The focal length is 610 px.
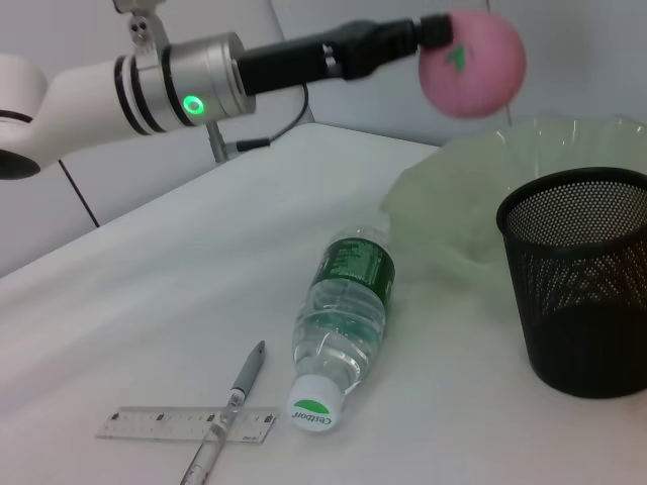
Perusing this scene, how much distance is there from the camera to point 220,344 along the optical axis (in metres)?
0.510

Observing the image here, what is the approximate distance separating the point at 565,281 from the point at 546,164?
10.23 inches

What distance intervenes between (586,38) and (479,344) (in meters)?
0.271

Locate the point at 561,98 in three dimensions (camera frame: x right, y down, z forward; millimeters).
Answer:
(206, -130, 550)

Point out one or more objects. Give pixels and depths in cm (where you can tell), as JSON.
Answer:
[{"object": "plate", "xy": [465, 201], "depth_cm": 55.2}, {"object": "peach", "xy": [471, 63]}]

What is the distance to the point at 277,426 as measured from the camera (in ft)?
1.327

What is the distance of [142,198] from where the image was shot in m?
0.894

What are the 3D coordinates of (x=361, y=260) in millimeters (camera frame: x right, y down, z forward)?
(23, 12, 441)

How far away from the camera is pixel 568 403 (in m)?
0.348

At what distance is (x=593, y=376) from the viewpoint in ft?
1.104

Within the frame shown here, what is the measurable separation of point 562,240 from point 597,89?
207mm

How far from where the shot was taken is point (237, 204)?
76.9 centimetres

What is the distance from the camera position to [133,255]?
0.734 meters

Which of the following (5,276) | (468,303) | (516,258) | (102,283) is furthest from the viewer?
(5,276)

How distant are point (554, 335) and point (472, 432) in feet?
0.236

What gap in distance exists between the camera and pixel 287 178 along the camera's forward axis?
79.4 cm

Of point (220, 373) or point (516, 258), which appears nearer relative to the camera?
point (516, 258)

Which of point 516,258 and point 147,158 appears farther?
point 147,158
